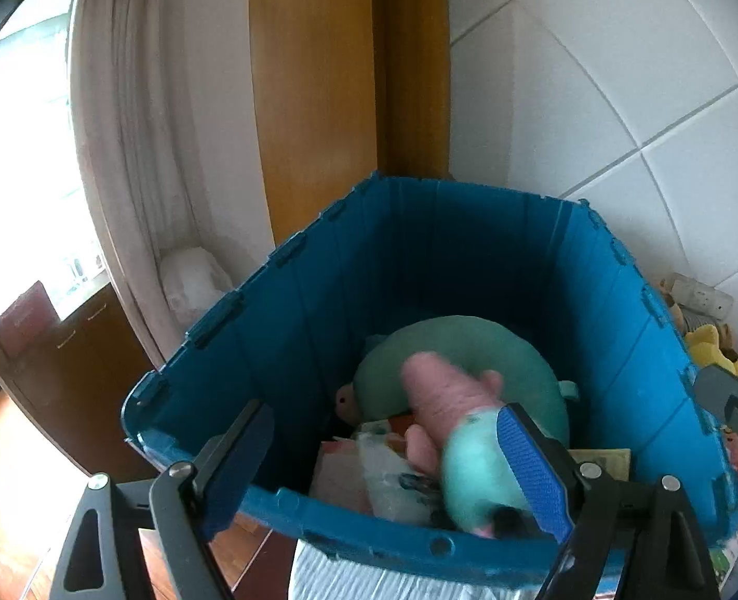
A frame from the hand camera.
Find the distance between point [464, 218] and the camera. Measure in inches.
21.9in

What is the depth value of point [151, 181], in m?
0.899m

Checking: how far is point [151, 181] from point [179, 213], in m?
0.188m

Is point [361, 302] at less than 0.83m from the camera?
yes

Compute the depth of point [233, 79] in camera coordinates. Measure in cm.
74.4cm

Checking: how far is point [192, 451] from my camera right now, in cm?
18.7cm

